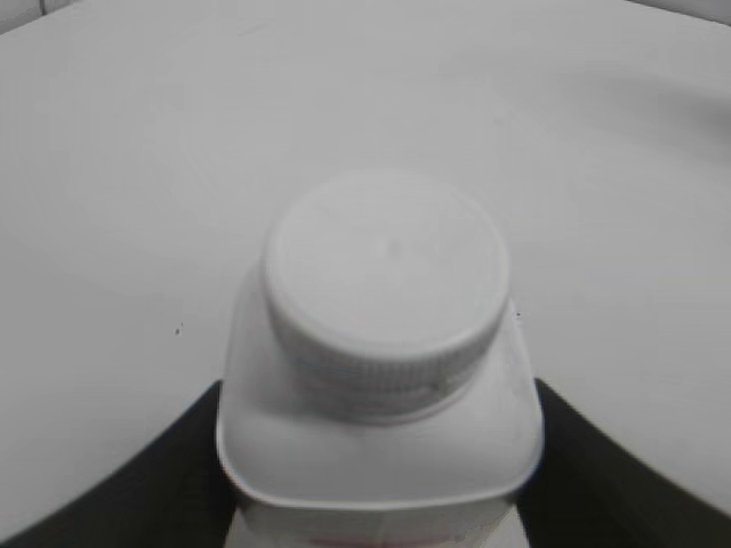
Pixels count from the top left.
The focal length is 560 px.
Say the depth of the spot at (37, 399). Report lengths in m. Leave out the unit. 0.202
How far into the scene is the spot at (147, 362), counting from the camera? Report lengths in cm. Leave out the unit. 21.6
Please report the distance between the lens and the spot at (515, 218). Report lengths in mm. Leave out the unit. 296
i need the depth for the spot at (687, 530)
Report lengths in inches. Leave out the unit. 2.7
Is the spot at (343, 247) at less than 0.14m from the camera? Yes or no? Yes
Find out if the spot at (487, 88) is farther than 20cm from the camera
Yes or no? Yes
